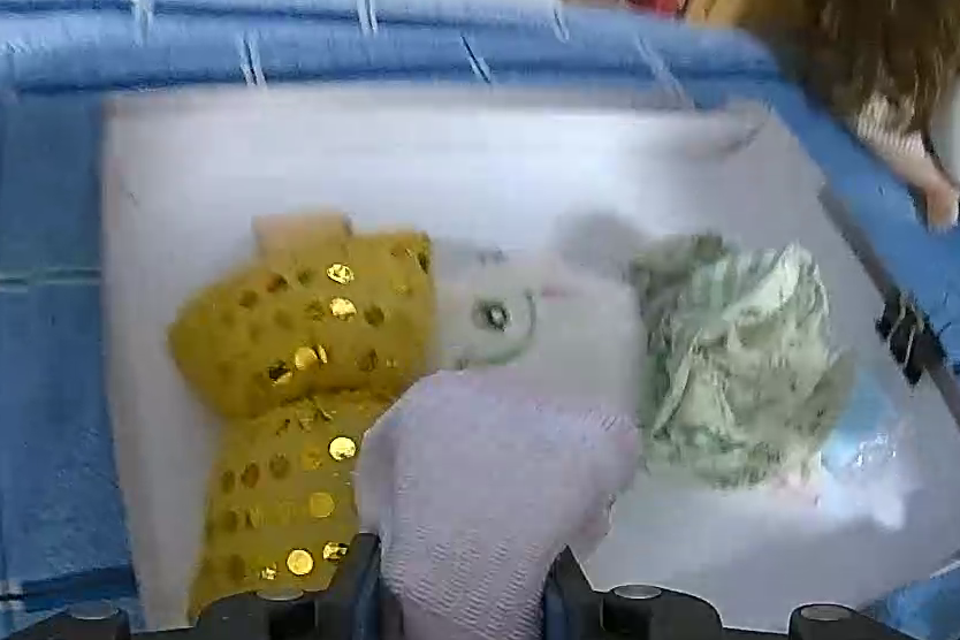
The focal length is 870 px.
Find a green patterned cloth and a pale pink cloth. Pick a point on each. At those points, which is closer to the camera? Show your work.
Green patterned cloth: pixel (747, 373), depth ≈ 26.5 cm
Pale pink cloth: pixel (479, 482), depth ≈ 13.4 cm
Comparison: 13.4 < 26.5
Answer: pale pink cloth
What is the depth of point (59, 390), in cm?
23.7
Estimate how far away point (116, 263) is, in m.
0.241
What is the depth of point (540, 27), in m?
0.438
